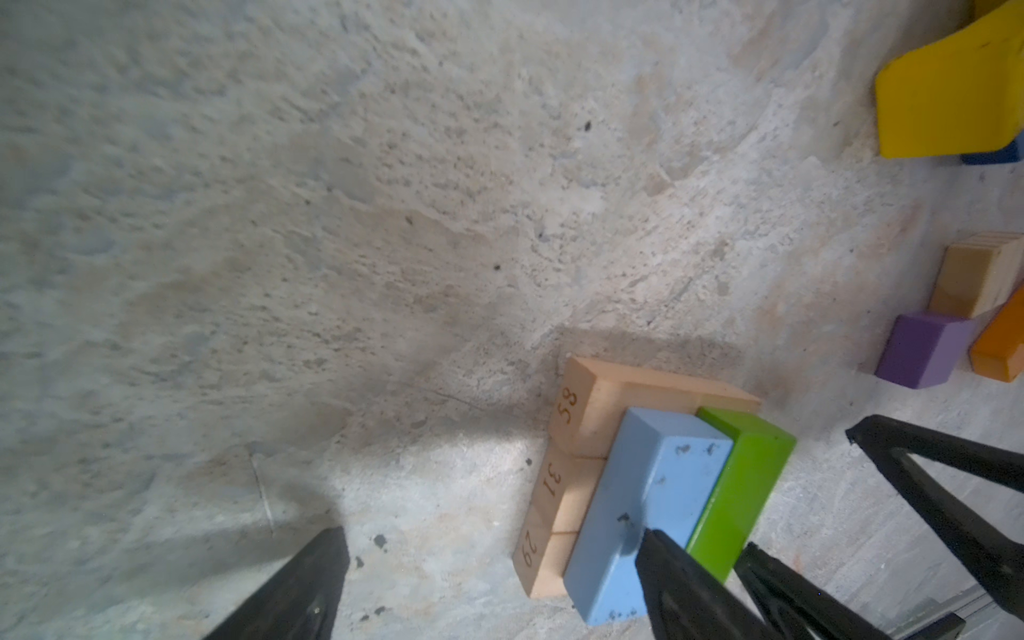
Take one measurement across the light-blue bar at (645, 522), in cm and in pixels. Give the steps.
Real size ≈ 3.3 cm
Endpoints: (592, 497), (688, 542)
Size in pixels = √((688 - 592)² + (542 - 497)²) = 106 px
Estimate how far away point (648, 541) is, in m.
0.089
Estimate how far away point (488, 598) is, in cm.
13.0
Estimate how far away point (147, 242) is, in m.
0.067
